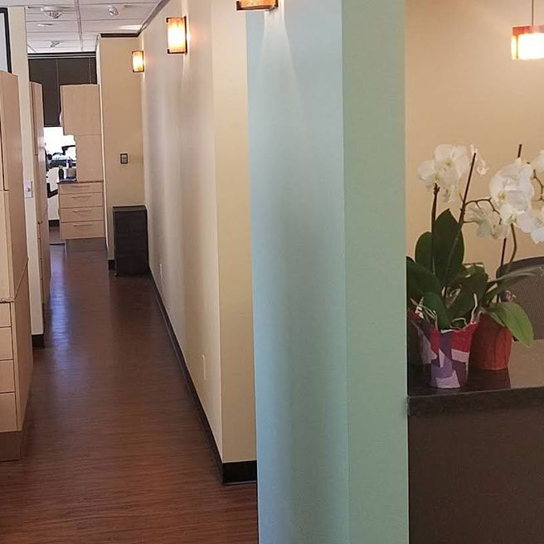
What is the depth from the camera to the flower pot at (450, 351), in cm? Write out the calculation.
Edges: (448, 330), (447, 390)
Physical span across the view ≈ 12.6 cm
Span in the image = √((448 - 447)² + (390 - 330)²) = 60 px
Focal length ≈ 920 px
Distance = focal length × physical span / span in the image = 920 × 12.6 / 60 = 193.2 cm
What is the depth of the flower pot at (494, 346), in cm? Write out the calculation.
Edges: (488, 314), (488, 371)
Physical span across the view ≈ 12.5 cm
Span in the image = 371 - 314 = 57 px
Distance = focal length × physical span / span in the image = 920 × 12.5 / 57 = 201.8 cm
